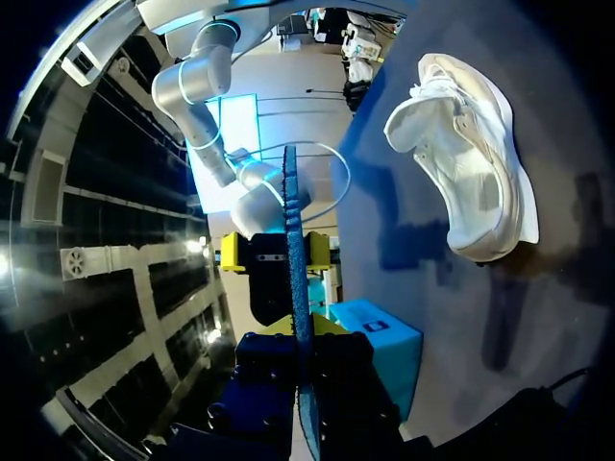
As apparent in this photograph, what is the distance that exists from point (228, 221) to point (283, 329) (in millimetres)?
2245

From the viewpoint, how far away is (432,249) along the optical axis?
0.325 meters

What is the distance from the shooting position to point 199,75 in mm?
279

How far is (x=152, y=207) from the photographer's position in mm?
3359

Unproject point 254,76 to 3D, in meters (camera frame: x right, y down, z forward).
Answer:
(-0.654, -2.019, 1.937)

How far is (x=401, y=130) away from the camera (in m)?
0.159

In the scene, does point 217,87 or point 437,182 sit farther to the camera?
point 217,87

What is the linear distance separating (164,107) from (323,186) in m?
1.977

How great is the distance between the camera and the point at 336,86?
2.056 m

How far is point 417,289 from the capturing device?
37.7 cm

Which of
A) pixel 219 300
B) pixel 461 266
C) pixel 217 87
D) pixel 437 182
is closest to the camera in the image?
pixel 437 182

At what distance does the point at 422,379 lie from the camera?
313mm

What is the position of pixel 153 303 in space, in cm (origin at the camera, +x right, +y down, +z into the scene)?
(-310.4, 139.9, 311.1)

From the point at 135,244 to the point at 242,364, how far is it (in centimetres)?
427.8

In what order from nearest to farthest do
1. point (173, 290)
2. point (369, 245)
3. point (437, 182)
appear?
point (437, 182) < point (369, 245) < point (173, 290)

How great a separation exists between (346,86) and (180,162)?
4334 millimetres

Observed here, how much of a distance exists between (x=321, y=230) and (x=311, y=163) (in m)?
0.766

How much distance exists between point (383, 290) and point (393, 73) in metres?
0.576

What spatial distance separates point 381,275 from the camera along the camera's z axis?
0.555m

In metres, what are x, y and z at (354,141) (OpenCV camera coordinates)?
(0.173, -0.335, 0.659)

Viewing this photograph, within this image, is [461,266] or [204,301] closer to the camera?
[461,266]

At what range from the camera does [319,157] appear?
2.146 metres

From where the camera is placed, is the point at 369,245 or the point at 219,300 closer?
the point at 369,245
